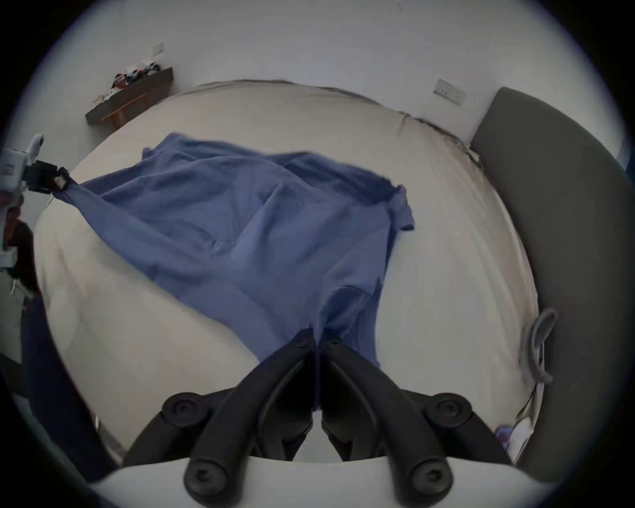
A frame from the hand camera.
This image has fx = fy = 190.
Find the shirt. Give the pixel, then the depth in metres.

x=240, y=233, 0.23 metres

Is point x=158, y=265 less than 0.1 metres from the camera?

No.

What's the distance to point x=179, y=251 from the camera position? A rough figure will do.

The range from the camera to point x=179, y=251 is 0.20 metres.

